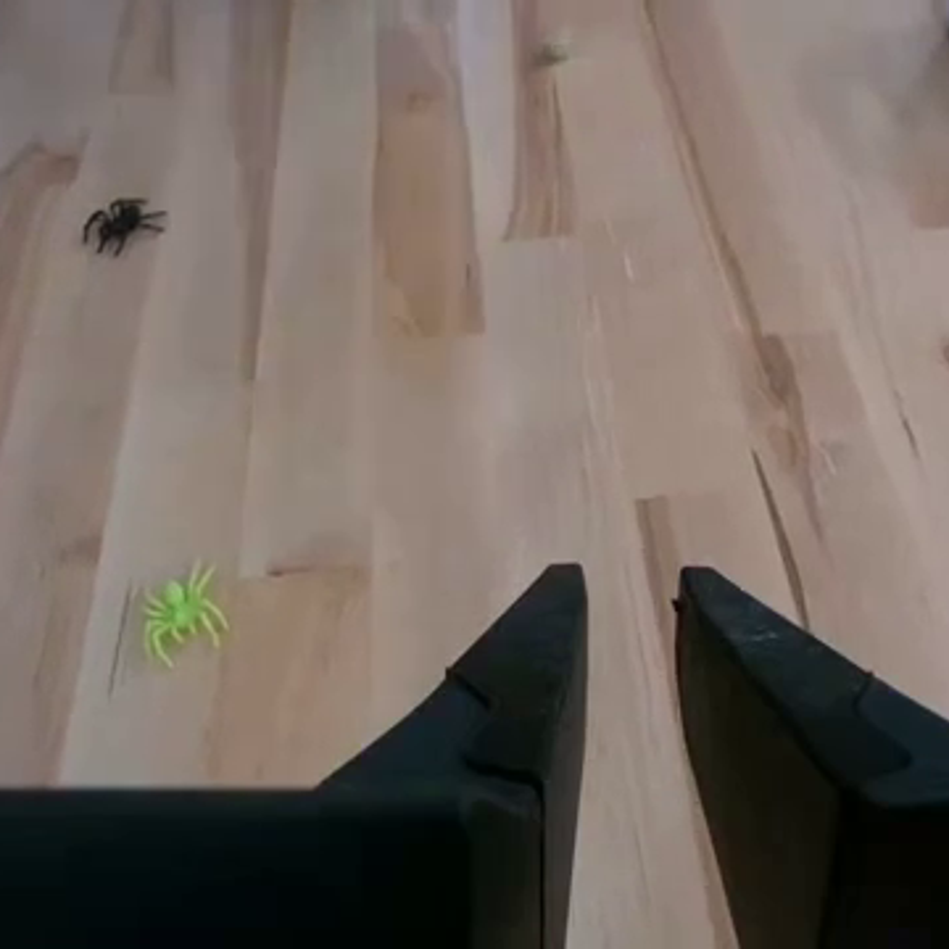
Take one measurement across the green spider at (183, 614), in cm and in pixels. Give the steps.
Physical size ≈ 2.3 cm
Edges: (144, 631), (215, 602)
Size in pixels = √((215 - 144)² + (631 - 602)²) = 77 px
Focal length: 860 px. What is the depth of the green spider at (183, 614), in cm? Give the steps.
Depth = focal length × physical size / size in pixels = 860 × 2.3 / 77 = 25.7 cm
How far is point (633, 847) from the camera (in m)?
0.230
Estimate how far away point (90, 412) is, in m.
0.311
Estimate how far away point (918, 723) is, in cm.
6.8
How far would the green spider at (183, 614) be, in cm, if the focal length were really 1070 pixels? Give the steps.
Depth = focal length × physical size / size in pixels = 1070 × 2.3 / 77 = 32.0 cm
